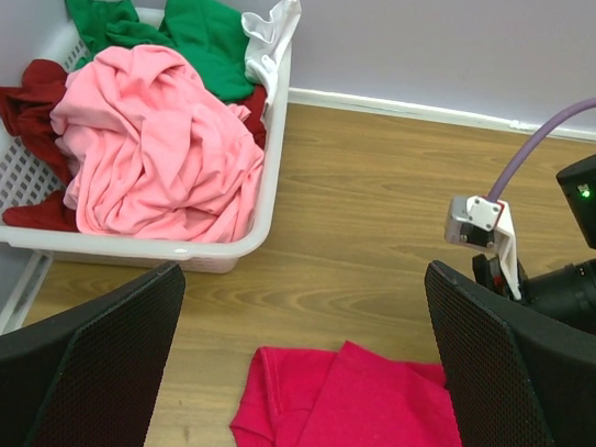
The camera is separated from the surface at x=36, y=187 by 441 millimetres.
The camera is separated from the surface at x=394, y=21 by 548 millimetres.
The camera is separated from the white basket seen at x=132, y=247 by 350 millimetres.
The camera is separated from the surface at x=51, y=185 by 459 millimetres.
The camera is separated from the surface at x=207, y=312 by 434 millimetres.
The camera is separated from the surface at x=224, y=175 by 402 millimetres.
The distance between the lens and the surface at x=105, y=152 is 387 millimetres.
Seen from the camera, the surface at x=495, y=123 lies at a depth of 640 millimetres.
